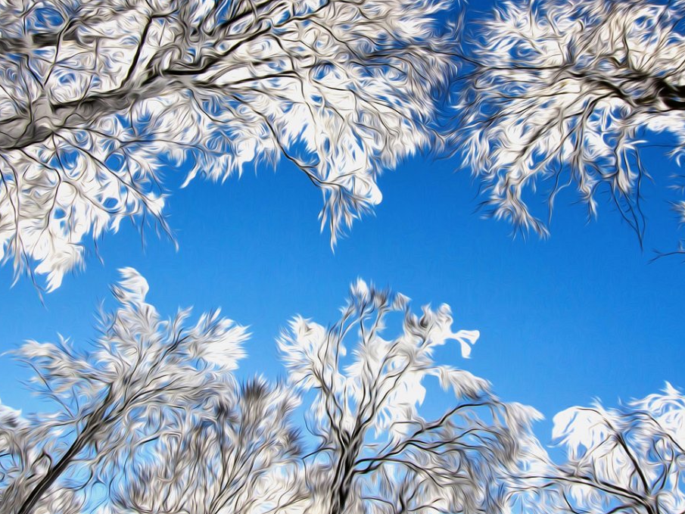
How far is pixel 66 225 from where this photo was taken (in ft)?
21.3

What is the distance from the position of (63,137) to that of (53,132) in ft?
0.59

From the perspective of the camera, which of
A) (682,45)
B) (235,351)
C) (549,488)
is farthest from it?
(235,351)

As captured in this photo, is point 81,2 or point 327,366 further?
point 327,366

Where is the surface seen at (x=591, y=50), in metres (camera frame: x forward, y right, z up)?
(4.82, 2.55, 2.16)

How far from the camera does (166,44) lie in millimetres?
4822

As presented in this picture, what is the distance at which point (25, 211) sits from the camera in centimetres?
606

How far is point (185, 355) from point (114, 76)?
446cm

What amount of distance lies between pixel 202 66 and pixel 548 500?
22.8 feet

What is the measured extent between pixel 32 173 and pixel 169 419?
13.5ft

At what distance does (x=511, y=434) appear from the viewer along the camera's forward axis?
6947 millimetres

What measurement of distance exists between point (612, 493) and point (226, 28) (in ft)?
23.4

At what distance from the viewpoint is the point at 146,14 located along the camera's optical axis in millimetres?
5057

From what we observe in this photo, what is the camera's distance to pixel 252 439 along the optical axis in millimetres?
7950

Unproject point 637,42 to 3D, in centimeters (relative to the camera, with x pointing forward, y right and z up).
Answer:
(490, 309, 228)

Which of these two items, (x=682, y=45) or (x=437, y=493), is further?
(x=437, y=493)

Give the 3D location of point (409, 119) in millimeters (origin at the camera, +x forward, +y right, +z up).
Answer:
(5871, 817, 1728)

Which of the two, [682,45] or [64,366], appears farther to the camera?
[64,366]

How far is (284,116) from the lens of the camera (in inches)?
233

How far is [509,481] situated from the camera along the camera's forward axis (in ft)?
23.4

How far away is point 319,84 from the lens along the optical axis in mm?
5598

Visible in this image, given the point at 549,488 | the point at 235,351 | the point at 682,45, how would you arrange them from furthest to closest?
1. the point at 235,351
2. the point at 549,488
3. the point at 682,45

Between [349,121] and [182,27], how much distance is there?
2.14m
